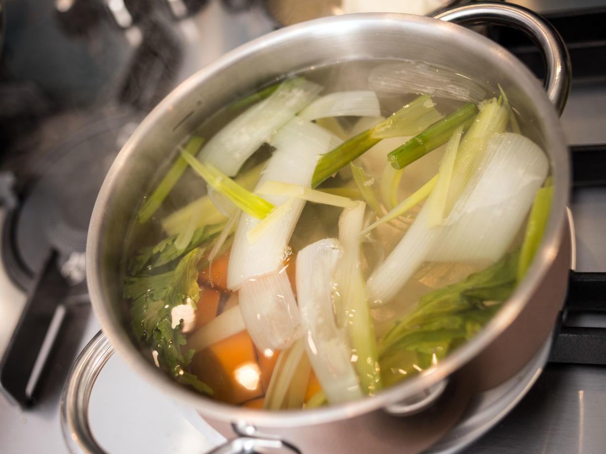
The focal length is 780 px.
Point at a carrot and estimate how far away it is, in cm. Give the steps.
Pixel: (230, 369)
Opposite edges: (212, 345), (253, 398)
Apparent size = sqrt((253 - 212)^2 + (398 - 345)^2) = 67 px
True size ≈ 3.2 cm
Depth = focal length * true size / apparent size = 780 * 3.2 / 67 = 37.3 cm
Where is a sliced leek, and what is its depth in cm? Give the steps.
Pixel: (304, 194)
Opposite edges: (260, 186), (356, 204)
Apparent size = sqrt((356 - 260)^2 + (204 - 186)^2) = 98 px
True size ≈ 5.1 cm
Depth = focal length * true size / apparent size = 780 * 5.1 / 98 = 40.6 cm
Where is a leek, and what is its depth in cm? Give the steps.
Pixel: (356, 302)
Opposite edges: (345, 209), (371, 394)
Apparent size = sqrt((371 - 345)^2 + (394 - 209)^2) = 187 px
True size ≈ 8.8 cm
Depth = focal length * true size / apparent size = 780 * 8.8 / 187 = 36.7 cm
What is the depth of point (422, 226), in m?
0.37
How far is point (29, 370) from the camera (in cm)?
45.2
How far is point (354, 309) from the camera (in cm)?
36.5
